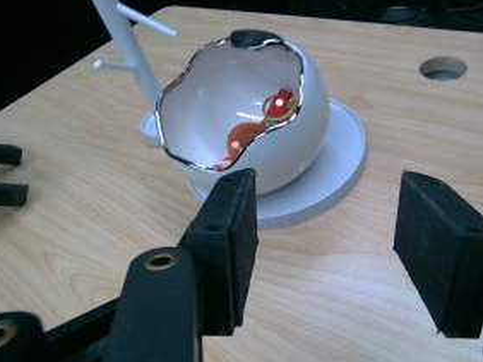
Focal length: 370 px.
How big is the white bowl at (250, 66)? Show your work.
Actual size ~ 12.2 cm
Edges: (190, 180), (301, 52)
Apparent size = sqrt((301 - 190)**2 + (180 - 52)**2) = 169 px
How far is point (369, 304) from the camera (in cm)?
24.4
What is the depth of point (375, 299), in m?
0.246
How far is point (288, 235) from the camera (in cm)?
29.4
